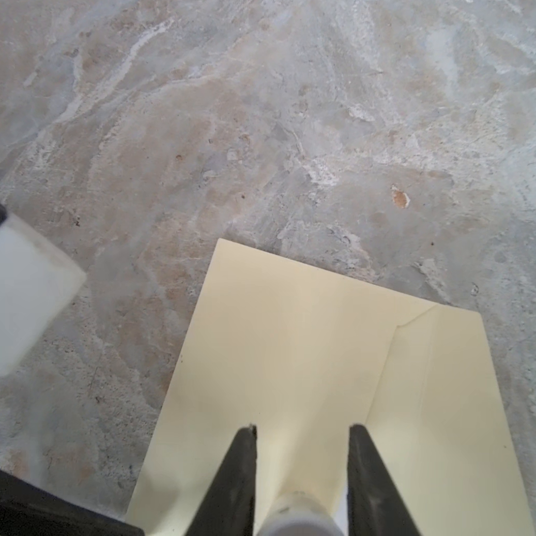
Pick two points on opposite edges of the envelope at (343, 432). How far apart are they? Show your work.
Real span: about 15.5 cm
Opposite edges: (171, 382), (521, 484)
Apparent span = sqrt((521 - 171)^2 + (484 - 382)^2) = 365 px
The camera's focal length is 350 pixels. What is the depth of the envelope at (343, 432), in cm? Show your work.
Distance = focal length * real span / apparent span = 350 * 15.5 / 365 = 14.9 cm
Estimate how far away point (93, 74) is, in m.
0.218
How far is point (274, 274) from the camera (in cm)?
17.2
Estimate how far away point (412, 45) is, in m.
0.203
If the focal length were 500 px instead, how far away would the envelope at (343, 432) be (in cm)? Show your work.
Distance = focal length * real span / apparent span = 500 * 15.5 / 365 = 21.2 cm
